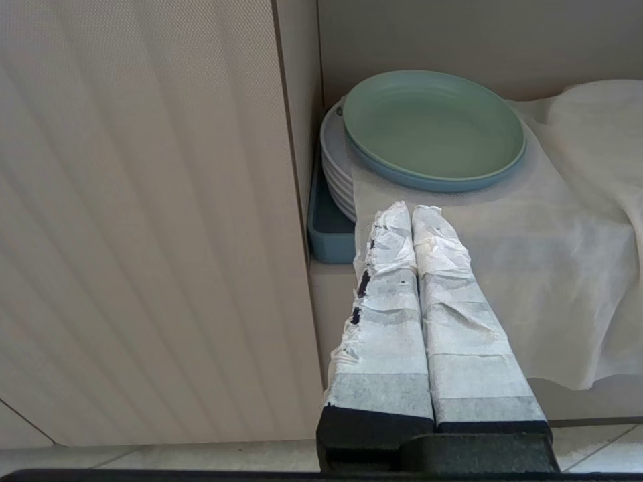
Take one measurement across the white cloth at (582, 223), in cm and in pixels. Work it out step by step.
Physical size ≈ 38.0 cm
Edges: (575, 86), (591, 385)
Size in pixels = √((591 − 575)² + (385 − 86)²) = 299 px
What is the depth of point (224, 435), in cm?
64.5
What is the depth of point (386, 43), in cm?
60.8
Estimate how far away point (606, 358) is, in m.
0.51
